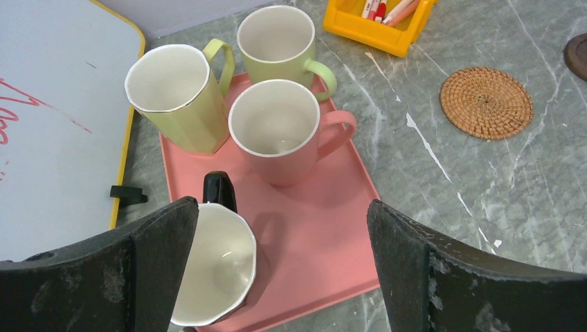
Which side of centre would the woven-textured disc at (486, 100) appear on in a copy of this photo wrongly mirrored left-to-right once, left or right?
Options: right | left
left
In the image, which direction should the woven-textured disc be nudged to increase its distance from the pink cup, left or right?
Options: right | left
right
